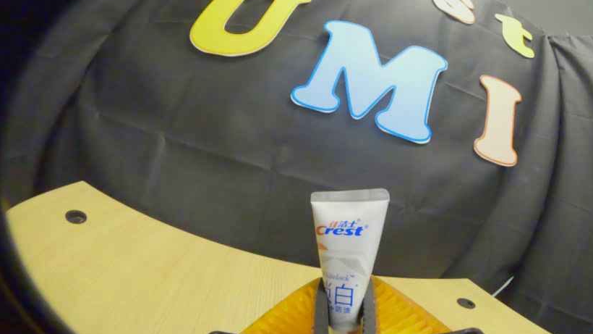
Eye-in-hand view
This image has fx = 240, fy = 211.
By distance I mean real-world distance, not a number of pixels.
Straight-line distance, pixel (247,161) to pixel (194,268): 34.8 cm.
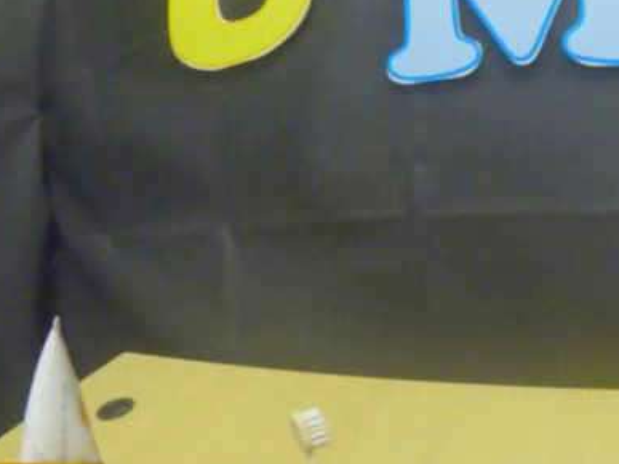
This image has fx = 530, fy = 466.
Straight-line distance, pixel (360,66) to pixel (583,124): 27.8 cm.
